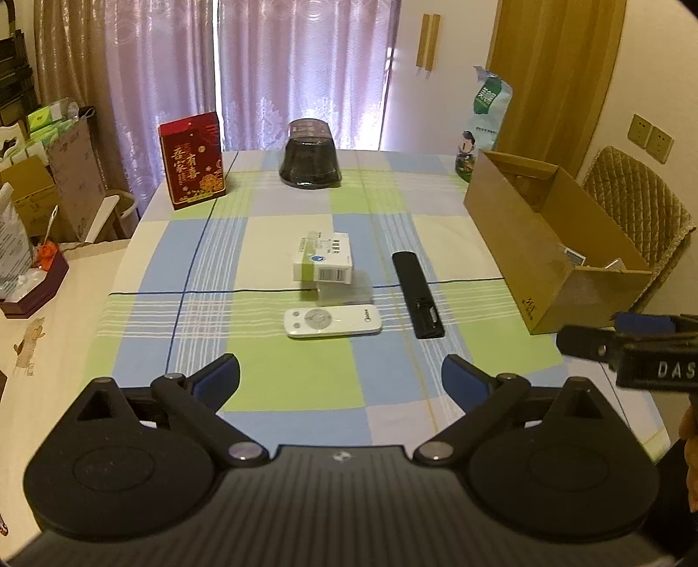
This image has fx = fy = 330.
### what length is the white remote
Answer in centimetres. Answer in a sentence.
That's around 11.6 cm.

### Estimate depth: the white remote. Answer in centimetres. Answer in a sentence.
That's 38.2 cm.

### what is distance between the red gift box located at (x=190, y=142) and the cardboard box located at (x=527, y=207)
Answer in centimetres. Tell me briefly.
53.5 cm

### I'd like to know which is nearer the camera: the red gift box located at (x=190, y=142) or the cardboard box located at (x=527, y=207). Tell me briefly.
Looks like the cardboard box.

